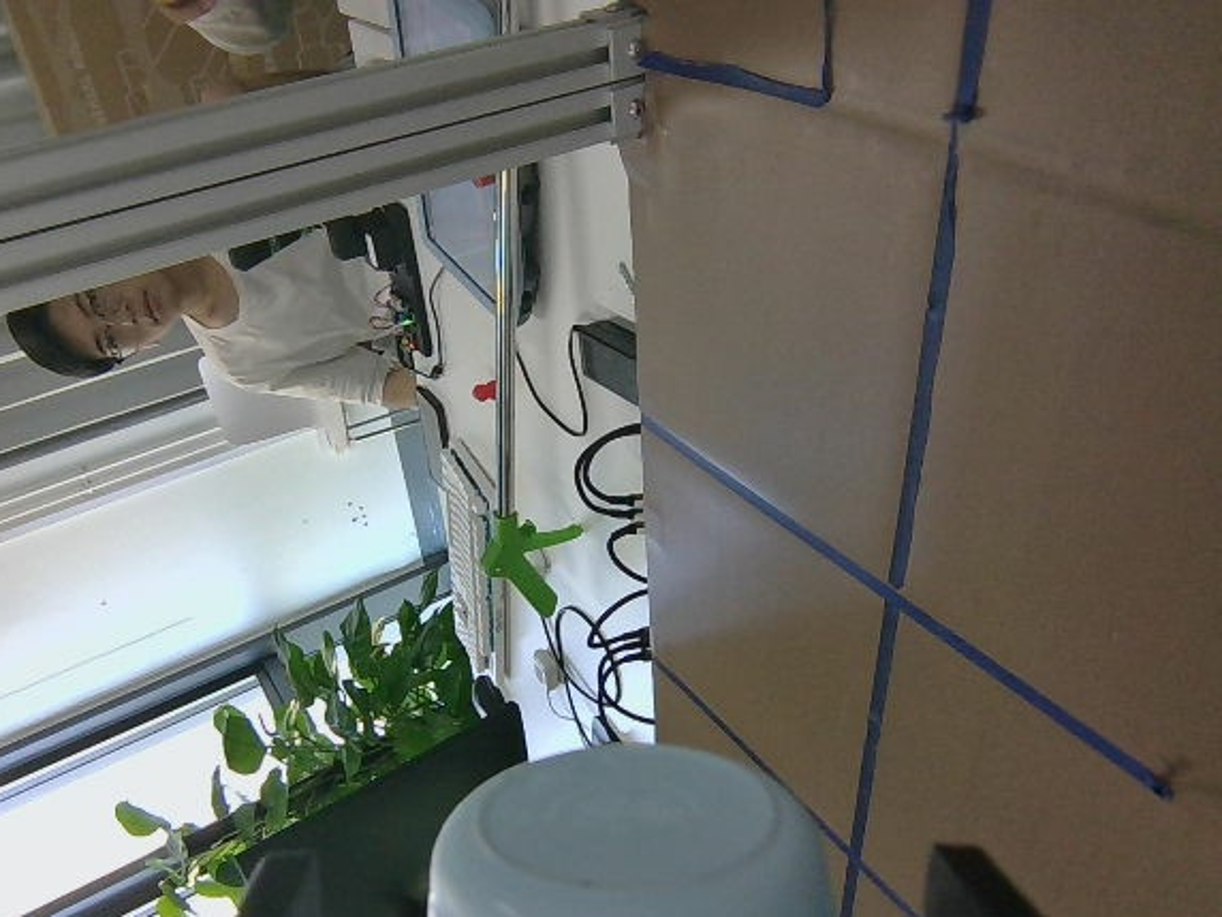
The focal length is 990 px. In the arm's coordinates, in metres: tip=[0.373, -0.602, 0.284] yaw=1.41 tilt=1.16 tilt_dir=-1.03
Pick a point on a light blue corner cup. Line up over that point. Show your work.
Light blue corner cup: at (639, 886)
Going straight down, the gripper lands at: (615, 870)
Offset right in the picture ≈ 0.016 m
Offset up in the picture ≈ 0.029 m
Picture right, in the arm's axes = (cos(yaw), sin(yaw)) = (cos(1.41), sin(1.41)) = (0.160, 0.987)
Picture up, in the arm's axes = (-sin(yaw), cos(yaw)) = (-0.987, 0.160)
Move = offset right × picture right + offset up × picture up = 0.016 × (0.160, 0.987) + 0.029 × (-0.987, 0.160) = (-0.026, 0.020) m
New position = tip + move = (0.373, -0.602) + (-0.026, 0.020) = (0.347, -0.582) m
Distance to move = √((-0.026)² + 0.020²) = 0.033 m
Already lined up (within 0.02 m)? 0.033 ≥ 0.02, so no
